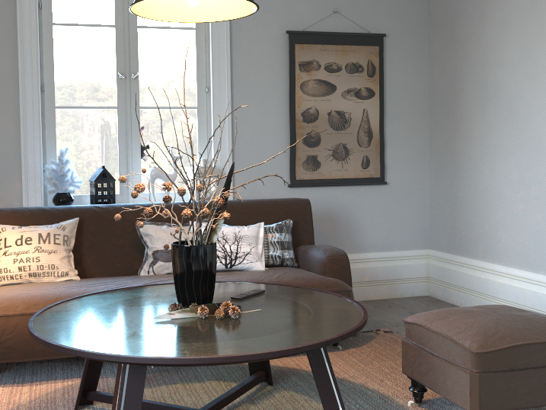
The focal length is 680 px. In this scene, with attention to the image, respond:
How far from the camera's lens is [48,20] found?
441 cm

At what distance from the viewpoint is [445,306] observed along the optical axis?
16.2 feet

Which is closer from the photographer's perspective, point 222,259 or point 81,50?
point 222,259

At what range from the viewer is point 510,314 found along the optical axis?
2760 mm

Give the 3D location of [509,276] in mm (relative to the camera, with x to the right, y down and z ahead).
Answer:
(1511, 455, 4447)

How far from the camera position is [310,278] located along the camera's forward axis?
373cm

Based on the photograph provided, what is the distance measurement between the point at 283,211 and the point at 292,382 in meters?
1.34

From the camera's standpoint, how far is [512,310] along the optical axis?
2853mm

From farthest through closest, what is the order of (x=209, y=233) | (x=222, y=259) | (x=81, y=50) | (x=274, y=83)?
1. (x=274, y=83)
2. (x=81, y=50)
3. (x=222, y=259)
4. (x=209, y=233)

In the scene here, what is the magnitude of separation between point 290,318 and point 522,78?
2.60m

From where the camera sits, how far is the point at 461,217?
195 inches

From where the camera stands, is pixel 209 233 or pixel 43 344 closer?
pixel 43 344

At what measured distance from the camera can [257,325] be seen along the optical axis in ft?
7.99

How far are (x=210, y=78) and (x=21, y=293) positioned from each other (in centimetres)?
214

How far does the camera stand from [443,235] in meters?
5.19

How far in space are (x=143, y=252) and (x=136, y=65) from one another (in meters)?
1.40

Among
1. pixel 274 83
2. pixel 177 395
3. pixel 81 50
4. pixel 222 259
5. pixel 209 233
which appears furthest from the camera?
pixel 274 83

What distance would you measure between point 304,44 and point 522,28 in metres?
1.47

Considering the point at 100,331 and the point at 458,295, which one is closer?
the point at 100,331

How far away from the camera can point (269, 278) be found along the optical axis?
12.1 feet

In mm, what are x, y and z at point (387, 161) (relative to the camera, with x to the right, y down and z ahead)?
(878, -331, 5225)

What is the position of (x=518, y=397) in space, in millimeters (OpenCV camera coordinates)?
(890, 697, 2529)

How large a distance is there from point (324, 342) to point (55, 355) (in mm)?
1615
